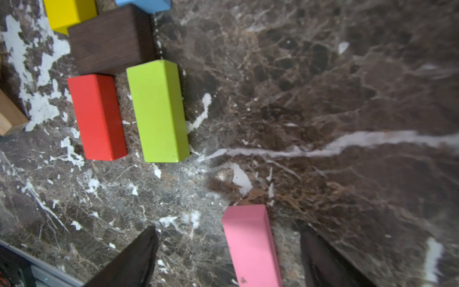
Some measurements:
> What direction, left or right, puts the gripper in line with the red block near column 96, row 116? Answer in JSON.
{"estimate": "left"}
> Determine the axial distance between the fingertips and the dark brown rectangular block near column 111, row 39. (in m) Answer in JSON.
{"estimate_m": 0.056}
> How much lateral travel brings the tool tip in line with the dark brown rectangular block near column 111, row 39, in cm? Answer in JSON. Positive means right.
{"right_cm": -7.5}
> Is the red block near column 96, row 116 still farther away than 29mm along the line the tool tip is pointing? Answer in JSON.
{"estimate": true}
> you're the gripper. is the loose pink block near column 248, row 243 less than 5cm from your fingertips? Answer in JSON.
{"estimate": true}
